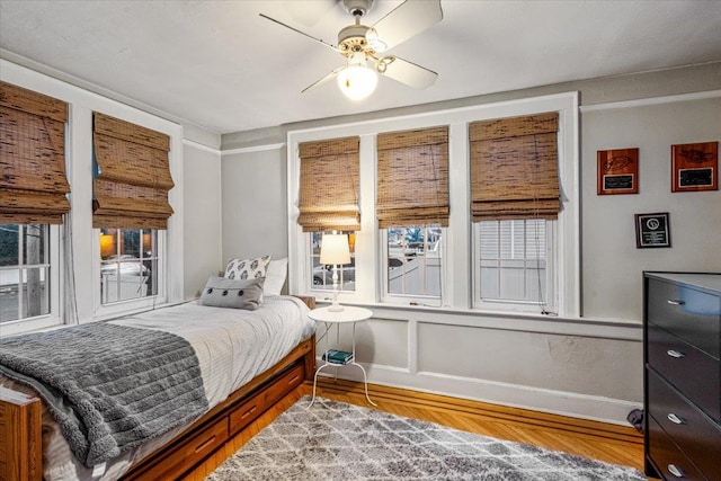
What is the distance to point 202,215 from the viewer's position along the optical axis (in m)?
3.70

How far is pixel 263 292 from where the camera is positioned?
3127 mm

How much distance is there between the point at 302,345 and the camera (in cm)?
323

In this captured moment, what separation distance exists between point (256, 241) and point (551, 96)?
2964 mm

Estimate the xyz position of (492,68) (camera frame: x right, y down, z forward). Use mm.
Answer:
(903, -1176, 2453)

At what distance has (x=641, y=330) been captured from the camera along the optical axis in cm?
253

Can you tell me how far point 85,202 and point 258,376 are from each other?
179 cm

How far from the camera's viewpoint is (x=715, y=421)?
1482 mm

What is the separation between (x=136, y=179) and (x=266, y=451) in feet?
7.64

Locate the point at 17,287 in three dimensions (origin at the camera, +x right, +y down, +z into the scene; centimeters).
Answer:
(-227, 31, 238)

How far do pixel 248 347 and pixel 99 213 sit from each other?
1.53 m

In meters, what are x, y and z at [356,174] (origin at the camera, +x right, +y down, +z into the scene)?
(-0.04, -0.62, 3.35)

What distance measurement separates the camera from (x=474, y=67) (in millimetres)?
2436

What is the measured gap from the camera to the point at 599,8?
1.79m

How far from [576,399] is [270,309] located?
95.2 inches

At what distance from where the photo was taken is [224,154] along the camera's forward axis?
3.90 m

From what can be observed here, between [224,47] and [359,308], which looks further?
[359,308]

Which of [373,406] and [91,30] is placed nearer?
[91,30]

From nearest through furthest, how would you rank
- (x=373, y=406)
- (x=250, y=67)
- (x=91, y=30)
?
(x=91, y=30) → (x=250, y=67) → (x=373, y=406)

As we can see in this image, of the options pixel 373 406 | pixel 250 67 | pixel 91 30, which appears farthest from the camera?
pixel 373 406

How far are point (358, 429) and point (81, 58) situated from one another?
3.03 meters

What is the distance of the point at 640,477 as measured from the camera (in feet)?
6.59

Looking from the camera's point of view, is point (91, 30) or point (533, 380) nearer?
point (91, 30)
